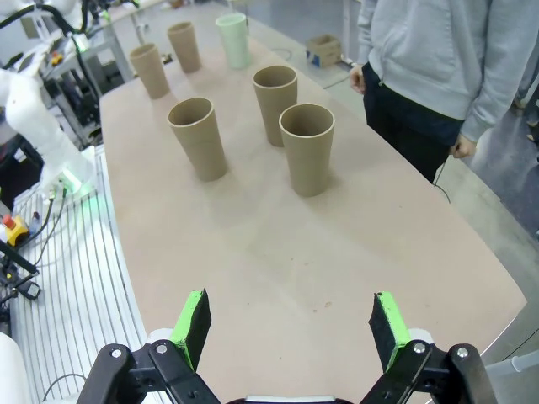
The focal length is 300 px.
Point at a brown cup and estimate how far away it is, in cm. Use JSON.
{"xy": [189, 126], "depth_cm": 48.8}
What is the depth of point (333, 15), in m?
3.180
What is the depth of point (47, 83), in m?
1.786
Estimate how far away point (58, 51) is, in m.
1.840
